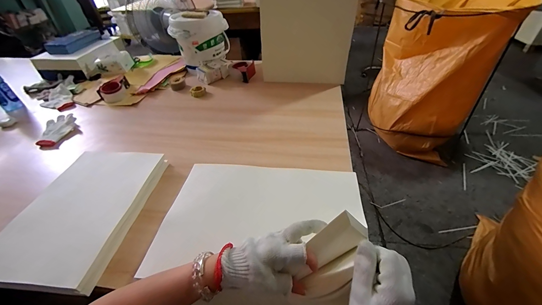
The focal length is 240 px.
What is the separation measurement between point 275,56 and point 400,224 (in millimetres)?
1157

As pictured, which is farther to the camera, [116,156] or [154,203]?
[116,156]

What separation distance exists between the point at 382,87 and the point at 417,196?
806mm

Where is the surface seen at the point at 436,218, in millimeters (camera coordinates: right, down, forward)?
(973, 386, 1393)

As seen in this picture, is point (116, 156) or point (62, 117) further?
point (62, 117)

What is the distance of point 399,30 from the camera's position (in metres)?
1.600

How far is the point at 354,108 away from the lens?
2.226m

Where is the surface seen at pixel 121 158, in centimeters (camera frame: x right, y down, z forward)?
(-43.5, 1.7, 69.0)

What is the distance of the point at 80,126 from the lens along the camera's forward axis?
900 millimetres

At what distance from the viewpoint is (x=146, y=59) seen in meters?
1.296

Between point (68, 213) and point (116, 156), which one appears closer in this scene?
point (68, 213)

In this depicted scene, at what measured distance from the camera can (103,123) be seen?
908mm

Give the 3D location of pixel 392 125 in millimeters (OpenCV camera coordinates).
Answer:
(865, -196, 1690)

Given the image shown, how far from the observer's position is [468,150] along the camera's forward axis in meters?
1.783

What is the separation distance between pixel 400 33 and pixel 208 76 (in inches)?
51.60

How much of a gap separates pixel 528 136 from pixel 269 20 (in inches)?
88.85

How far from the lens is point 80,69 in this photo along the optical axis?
117.0 cm

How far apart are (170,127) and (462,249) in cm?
155.4

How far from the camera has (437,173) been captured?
1.639m

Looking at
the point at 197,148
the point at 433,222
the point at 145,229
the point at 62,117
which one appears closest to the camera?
the point at 145,229

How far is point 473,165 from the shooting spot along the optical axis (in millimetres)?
1701

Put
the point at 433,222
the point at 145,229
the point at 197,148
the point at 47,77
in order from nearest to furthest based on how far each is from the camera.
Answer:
the point at 145,229
the point at 197,148
the point at 47,77
the point at 433,222

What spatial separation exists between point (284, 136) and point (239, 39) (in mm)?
2194
